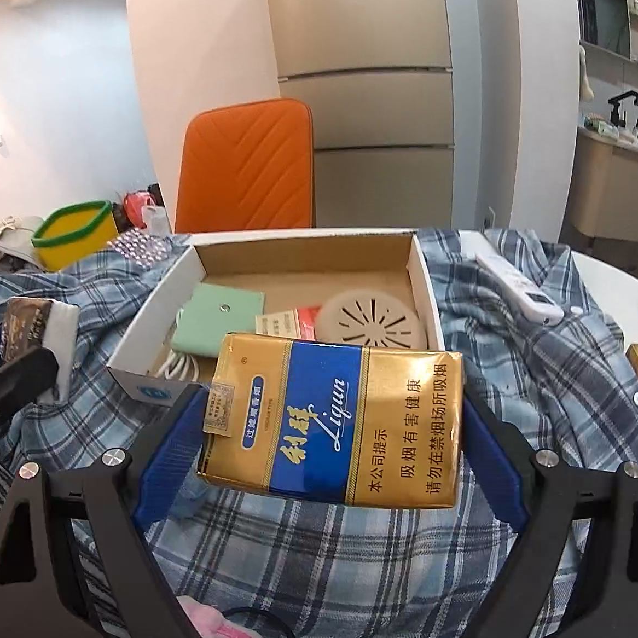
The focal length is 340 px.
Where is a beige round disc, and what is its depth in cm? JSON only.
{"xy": [368, 318], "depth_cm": 23.7}
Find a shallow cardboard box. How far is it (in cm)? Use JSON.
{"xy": [298, 268], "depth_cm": 35.3}
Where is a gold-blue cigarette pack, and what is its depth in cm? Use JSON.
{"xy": [341, 424], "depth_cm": 9.8}
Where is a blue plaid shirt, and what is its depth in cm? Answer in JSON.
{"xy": [337, 572], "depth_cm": 12.9}
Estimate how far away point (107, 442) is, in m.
0.20
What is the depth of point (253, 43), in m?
1.16
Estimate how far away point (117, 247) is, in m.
0.40
